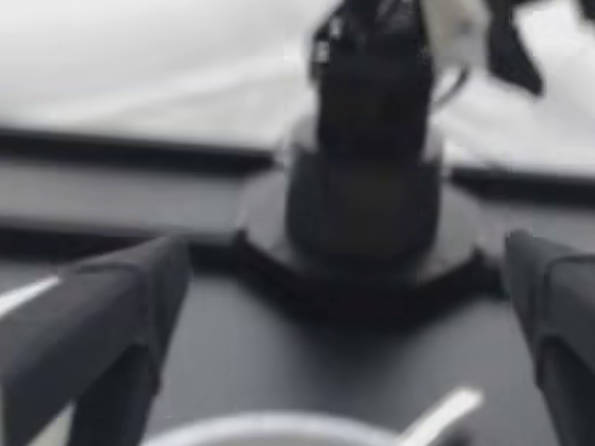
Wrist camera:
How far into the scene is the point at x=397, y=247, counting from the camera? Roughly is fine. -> About 65 centimetres.
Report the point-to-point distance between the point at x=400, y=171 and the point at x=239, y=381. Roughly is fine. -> About 18 centimetres.
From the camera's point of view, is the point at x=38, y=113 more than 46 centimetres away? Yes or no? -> Yes.
